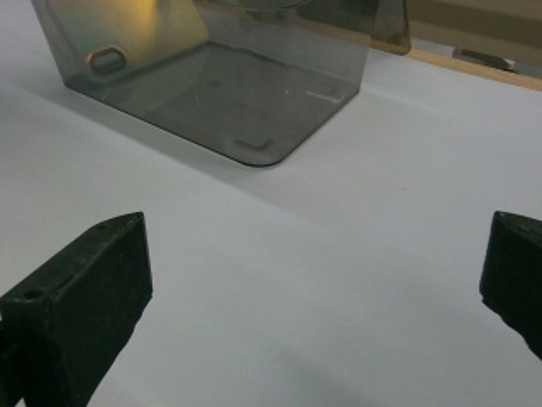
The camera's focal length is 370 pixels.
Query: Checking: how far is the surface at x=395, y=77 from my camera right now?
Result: 14.1 in
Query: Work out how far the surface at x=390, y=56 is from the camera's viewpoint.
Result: 15.6 in
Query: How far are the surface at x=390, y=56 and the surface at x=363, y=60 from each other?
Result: 4.6 in
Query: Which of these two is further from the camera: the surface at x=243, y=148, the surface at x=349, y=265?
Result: the surface at x=243, y=148
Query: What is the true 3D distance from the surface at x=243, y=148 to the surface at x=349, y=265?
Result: 4.0 in
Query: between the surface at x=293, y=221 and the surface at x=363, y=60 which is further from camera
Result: the surface at x=363, y=60
